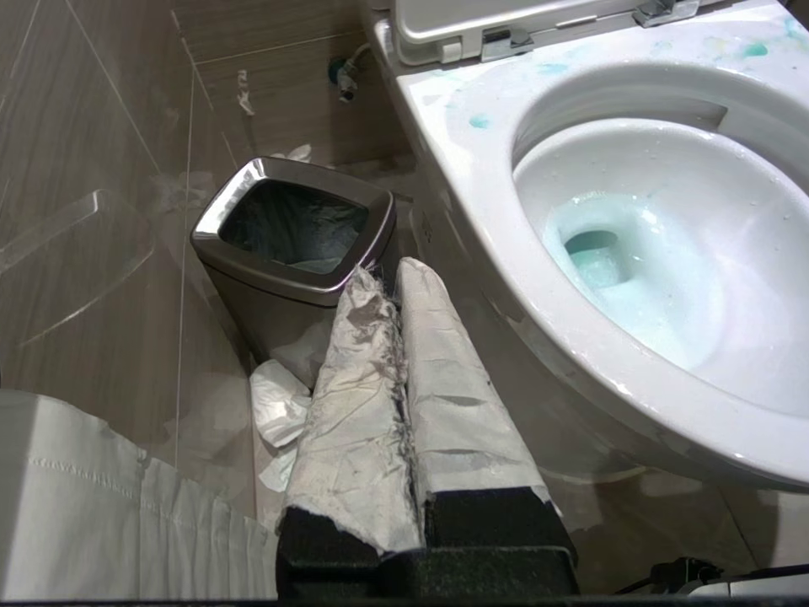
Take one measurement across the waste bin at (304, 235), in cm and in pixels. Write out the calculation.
True size ≈ 23.6 cm
Edges: (238, 326), (349, 176)
Size in pixels = √((349 - 238)² + (326 - 176)²) = 187 px
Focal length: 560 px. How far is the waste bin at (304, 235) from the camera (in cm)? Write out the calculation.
Depth = focal length × true size / size in pixels = 560 × 23.6 / 187 = 70.7 cm
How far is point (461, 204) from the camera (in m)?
0.483
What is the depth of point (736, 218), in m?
0.549
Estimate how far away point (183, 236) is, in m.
0.667
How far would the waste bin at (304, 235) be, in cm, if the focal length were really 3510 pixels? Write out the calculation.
Depth = focal length × true size / size in pixels = 3510 × 23.6 / 187 = 443.0 cm
